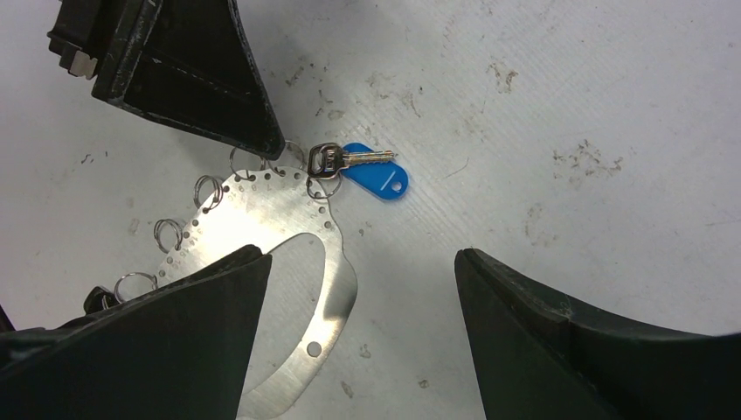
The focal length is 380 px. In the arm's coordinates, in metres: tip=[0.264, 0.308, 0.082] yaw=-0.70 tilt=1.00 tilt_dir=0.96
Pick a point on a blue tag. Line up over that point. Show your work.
Blue tag: pixel (382, 178)
Going straight down, the gripper lands at: (380, 256)
Offset right in the image ≈ 0.002 m
Offset up in the image ≈ 0.046 m
Image right, in the arm's axes = (cos(yaw), sin(yaw)) = (cos(-0.70), sin(-0.70)) = (0.765, -0.644)
Image up, in the arm's axes = (-sin(yaw), cos(yaw)) = (0.644, 0.765)
Move = offset right × image right + offset up × image up = 0.002 × (0.765, -0.644) + 0.046 × (0.644, 0.765) = (0.031, 0.034) m
Goal = tip + move = (0.264, 0.308) + (0.031, 0.034) = (0.295, 0.342) m
Length of the move = √(0.031² + 0.034²) = 0.046 m
Lined up before moving (within 0.02 m)? 0.046 ≥ 0.02, so no
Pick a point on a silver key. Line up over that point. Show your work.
Silver key: pixel (330, 159)
Going straight down, the gripper lands at: (380, 256)
Offset right in the image ≈ -0.030 m
Offset up in the image ≈ 0.059 m
Image right, in the arm's axes = (cos(yaw), sin(yaw)) = (cos(-0.70), sin(-0.70)) = (0.765, -0.644)
Image up, in the arm's axes = (-sin(yaw), cos(yaw)) = (0.644, 0.765)
Move = offset right × image right + offset up × image up = -0.030 × (0.765, -0.644) + 0.059 × (0.644, 0.765) = (0.015, 0.064) m
Goal = tip + move = (0.264, 0.308) + (0.015, 0.064) = (0.279, 0.372) m
Length of the move = √(0.015² + 0.064²) = 0.066 m
Lined up before moving (within 0.02 m)? 0.066 ≥ 0.02, so no
